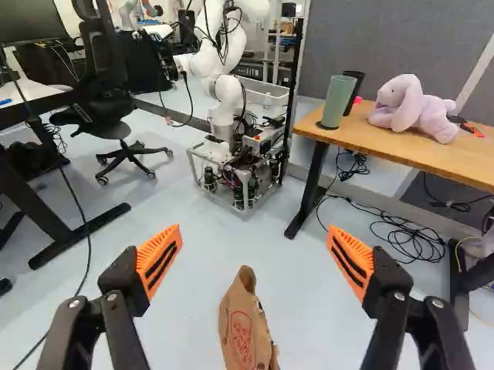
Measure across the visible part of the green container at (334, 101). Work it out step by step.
True span ≈ 7.3 cm
Opposite edges: (327, 99), (347, 105)
Apparent span = sqrt((347 - 327)^2 + (105 - 99)^2) = 21 px
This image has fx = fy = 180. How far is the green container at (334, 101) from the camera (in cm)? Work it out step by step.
Depth = focal length * true span / apparent span = 180 * 7.3 / 21 = 62.6 cm
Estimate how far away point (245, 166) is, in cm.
105.8
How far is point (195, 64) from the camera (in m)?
0.68
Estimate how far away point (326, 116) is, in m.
0.70
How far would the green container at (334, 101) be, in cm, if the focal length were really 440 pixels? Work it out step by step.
Depth = focal length * true span / apparent span = 440 * 7.3 / 21 = 153.0 cm
